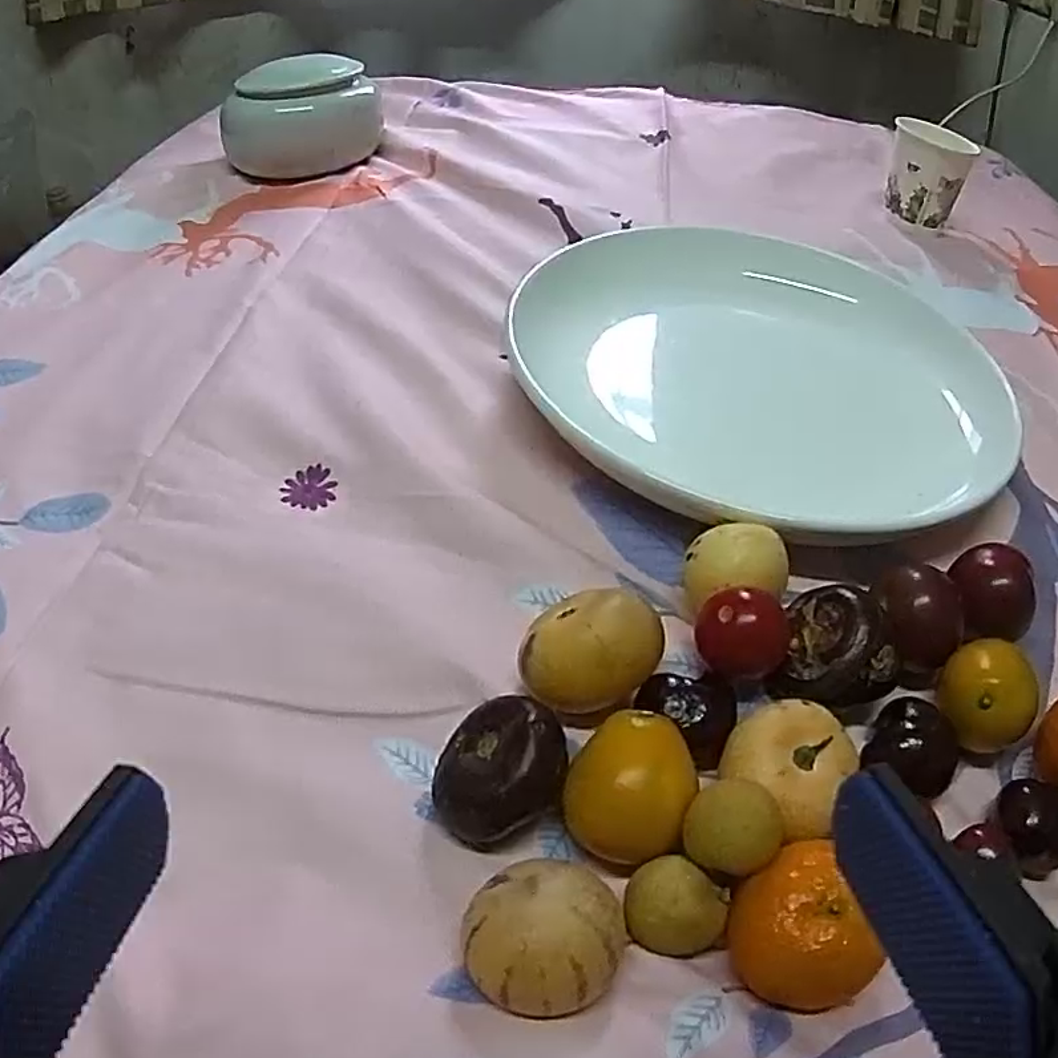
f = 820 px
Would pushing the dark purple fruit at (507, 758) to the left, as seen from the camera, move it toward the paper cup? no
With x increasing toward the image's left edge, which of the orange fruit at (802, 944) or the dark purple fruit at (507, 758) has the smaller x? the orange fruit
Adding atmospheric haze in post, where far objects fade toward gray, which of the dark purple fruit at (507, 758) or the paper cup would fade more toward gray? the paper cup
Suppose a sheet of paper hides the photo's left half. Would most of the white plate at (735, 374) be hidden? no
